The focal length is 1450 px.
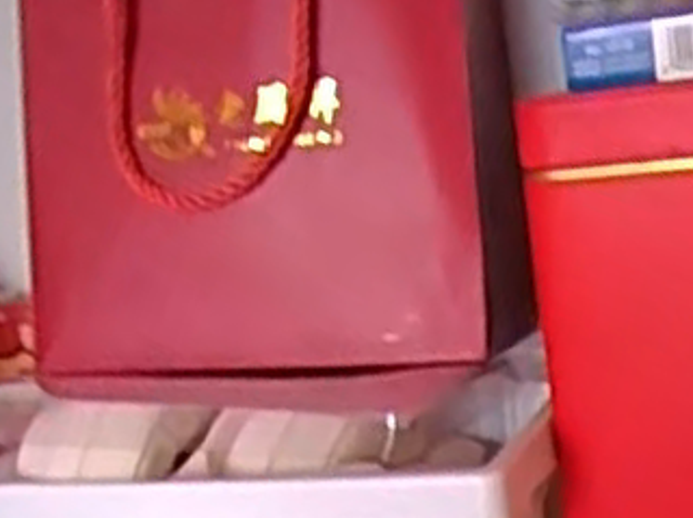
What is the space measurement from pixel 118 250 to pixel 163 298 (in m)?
0.021

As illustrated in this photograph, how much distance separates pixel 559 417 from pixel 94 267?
15.9 centimetres

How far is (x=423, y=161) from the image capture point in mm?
443

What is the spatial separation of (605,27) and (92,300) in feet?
0.616

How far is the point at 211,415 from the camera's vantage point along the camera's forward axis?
475 millimetres

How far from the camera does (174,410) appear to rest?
0.463m

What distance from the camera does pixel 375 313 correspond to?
459mm

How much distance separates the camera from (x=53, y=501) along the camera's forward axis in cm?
43.7

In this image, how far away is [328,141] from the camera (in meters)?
0.457

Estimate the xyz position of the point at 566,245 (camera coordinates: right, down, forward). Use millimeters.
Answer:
(64, -4, 417)

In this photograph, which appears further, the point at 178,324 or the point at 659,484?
the point at 178,324

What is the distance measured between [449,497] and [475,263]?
8.4 centimetres

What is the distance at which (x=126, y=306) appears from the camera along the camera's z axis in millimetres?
473

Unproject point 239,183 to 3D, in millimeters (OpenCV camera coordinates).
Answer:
(-34, -24, 464)

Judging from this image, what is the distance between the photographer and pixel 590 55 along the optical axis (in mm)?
409

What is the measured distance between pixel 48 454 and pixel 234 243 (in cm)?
8.9

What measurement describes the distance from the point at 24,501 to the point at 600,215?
19.4 centimetres

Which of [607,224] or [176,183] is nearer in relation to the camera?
[607,224]

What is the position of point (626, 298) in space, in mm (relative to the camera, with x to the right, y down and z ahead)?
(82, 11, 418)

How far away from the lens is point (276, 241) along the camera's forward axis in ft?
1.526

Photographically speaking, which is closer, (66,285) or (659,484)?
(659,484)
